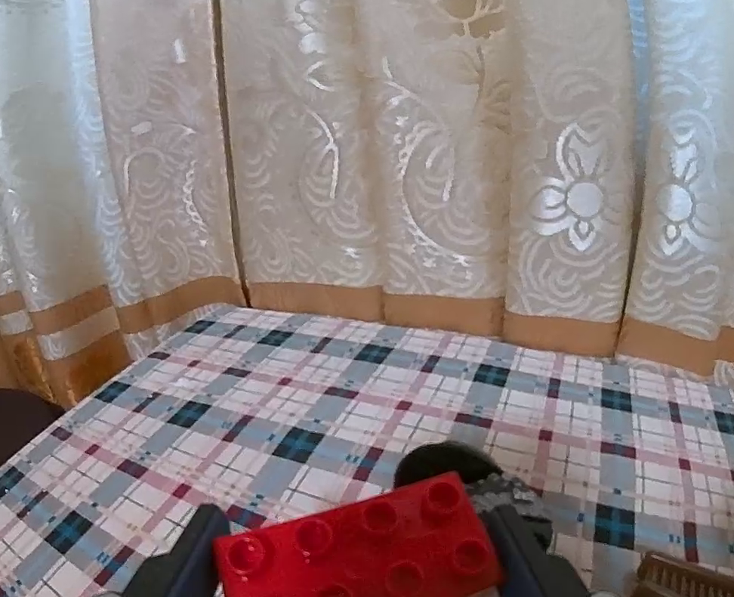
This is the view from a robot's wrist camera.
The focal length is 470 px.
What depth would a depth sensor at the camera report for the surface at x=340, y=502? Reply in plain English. Roughly 199 millimeters.
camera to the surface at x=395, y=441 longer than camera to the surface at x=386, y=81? No
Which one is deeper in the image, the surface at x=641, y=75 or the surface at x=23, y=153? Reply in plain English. My answer is the surface at x=23, y=153.
